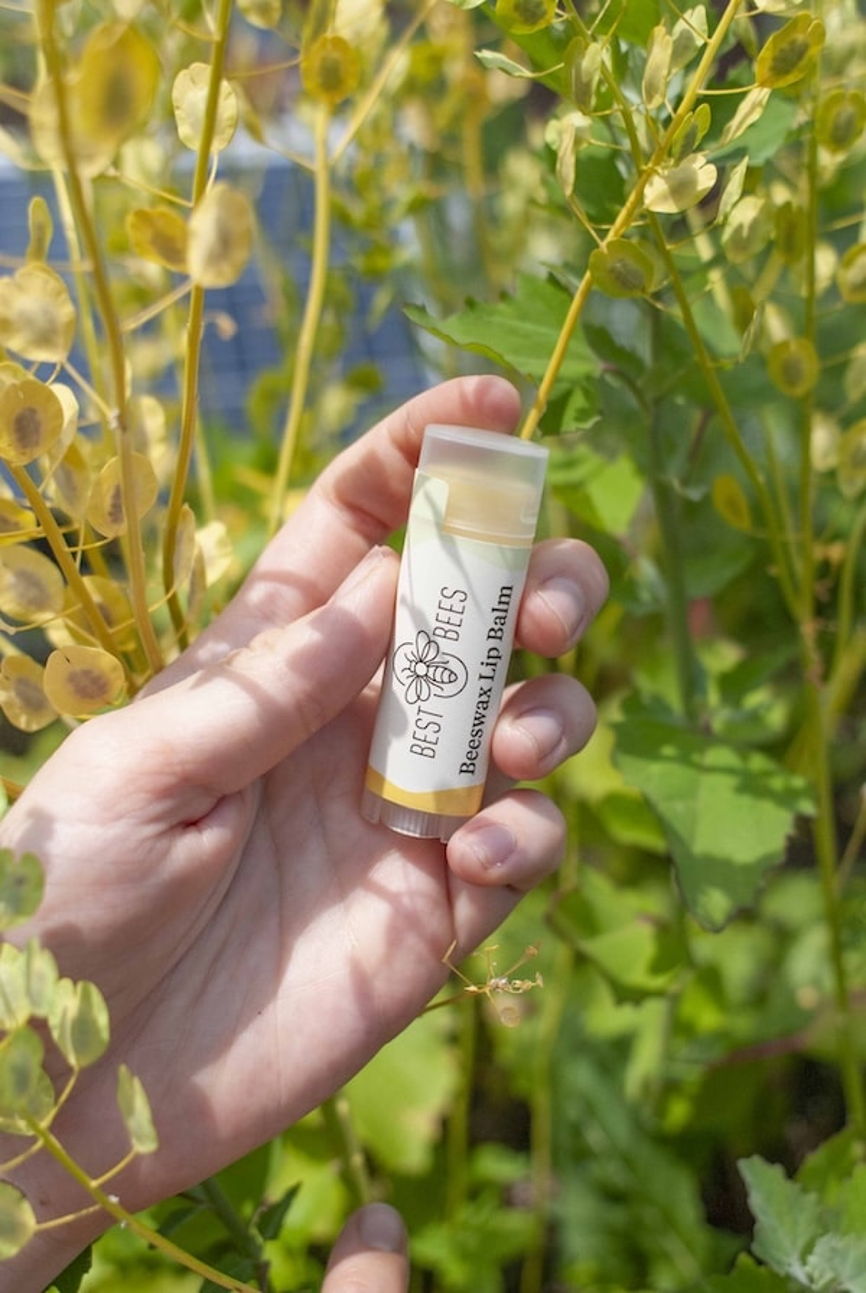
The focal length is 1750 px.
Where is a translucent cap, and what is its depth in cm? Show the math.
Position in the image: (487, 481)
Endpoints: (426, 429), (534, 523)
Size in pixels = √((534 − 426)² + (523 − 429)²) = 143 px
True size ≈ 2.4 cm
Distance = focal length × true size / size in pixels = 1750 × 2.4 / 143 = 29.4 cm
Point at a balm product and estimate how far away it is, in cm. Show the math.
Position in the image: (452, 628)
Endpoints: (414, 833), (490, 432)
Size in pixels = √((490 − 414)² + (833 − 432)²) = 408 px
True size ≈ 7.1 cm
Distance = focal length × true size / size in pixels = 1750 × 7.1 / 408 = 30.5 cm
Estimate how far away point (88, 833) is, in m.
0.294
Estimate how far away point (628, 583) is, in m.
0.390
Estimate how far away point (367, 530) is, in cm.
36.0
